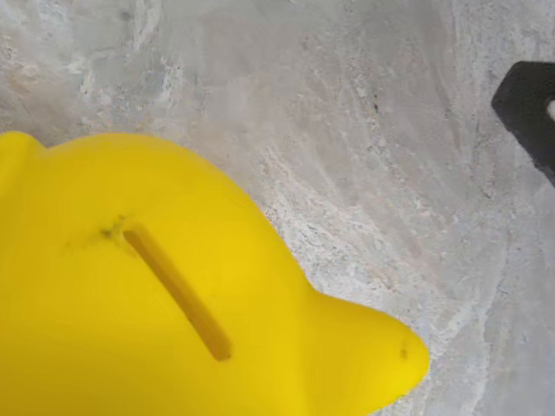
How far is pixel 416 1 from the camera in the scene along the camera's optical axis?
0.998ft

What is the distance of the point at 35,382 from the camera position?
0.326 ft

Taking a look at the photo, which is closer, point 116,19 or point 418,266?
point 116,19

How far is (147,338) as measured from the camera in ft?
0.339

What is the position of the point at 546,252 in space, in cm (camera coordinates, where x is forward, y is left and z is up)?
(31.0, -13.8, -2.6)

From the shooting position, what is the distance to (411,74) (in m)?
0.291

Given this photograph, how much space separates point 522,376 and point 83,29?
0.846ft

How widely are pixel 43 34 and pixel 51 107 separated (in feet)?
0.090

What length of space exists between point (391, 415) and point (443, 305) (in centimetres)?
5.8

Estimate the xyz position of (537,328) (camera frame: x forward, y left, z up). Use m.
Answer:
(0.294, -0.130, -0.061)

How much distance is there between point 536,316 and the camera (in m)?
0.295

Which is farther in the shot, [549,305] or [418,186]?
[549,305]

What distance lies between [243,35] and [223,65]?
0.061 feet

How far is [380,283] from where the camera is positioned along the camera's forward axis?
25.0 centimetres

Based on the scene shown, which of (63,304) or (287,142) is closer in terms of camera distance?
(63,304)

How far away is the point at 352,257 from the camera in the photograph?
0.246 meters

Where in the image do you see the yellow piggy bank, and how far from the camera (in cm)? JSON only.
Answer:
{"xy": [122, 346], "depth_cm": 10.2}

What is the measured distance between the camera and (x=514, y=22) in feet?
1.113
